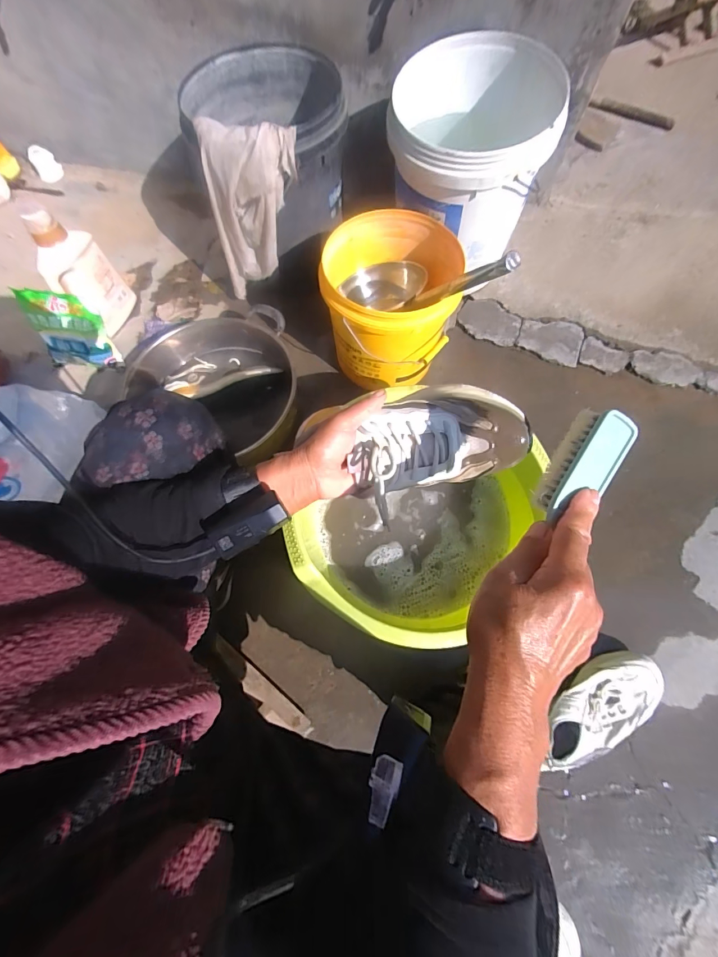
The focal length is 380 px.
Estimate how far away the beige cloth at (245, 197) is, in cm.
79.3
